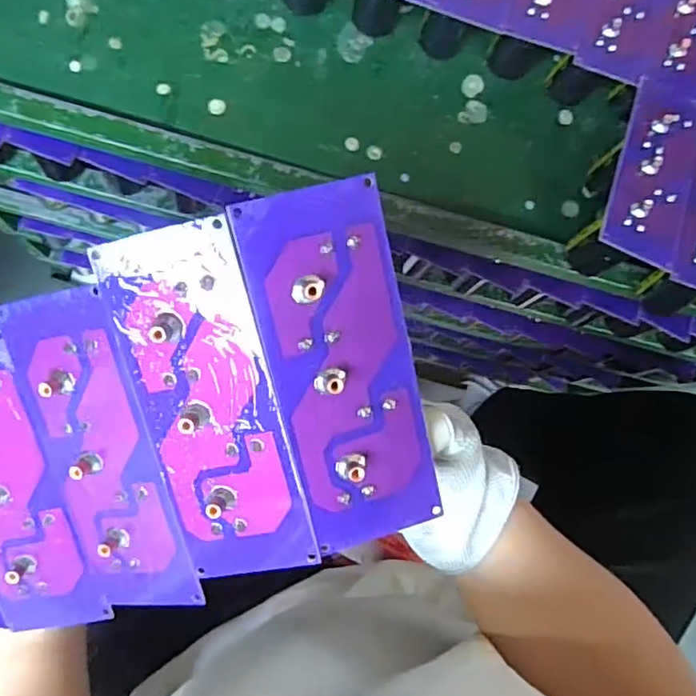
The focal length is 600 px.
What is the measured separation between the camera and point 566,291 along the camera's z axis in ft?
1.71

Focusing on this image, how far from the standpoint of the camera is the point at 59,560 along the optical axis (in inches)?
10.35

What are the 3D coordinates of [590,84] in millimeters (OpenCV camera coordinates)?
(194, -211, 484)

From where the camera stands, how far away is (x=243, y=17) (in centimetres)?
43.8

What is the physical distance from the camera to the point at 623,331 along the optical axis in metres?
0.59

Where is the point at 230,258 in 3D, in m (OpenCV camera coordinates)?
(-0.042, -0.031, 0.209)

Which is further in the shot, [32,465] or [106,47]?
[106,47]

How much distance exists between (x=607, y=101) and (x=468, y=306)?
22.2cm

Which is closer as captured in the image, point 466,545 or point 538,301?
point 466,545

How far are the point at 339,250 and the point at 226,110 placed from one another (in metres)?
0.26

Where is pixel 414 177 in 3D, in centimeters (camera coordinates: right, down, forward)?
(4.8, -12.5, 44.1)

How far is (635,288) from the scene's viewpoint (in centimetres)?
44.4

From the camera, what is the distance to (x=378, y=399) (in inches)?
9.05

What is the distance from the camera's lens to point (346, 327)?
0.22 m

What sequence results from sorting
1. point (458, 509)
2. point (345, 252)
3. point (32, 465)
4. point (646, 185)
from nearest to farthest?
point (345, 252) → point (32, 465) → point (458, 509) → point (646, 185)

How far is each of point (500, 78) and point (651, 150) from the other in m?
0.13

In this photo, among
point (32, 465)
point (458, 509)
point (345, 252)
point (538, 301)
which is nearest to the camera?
point (345, 252)

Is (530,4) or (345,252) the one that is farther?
(530,4)

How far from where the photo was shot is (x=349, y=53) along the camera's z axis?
1.475 feet

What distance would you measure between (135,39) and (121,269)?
292 millimetres

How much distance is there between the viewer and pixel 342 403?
0.745 feet

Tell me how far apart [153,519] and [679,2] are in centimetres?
50.1

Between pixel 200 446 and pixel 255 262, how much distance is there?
0.07 metres
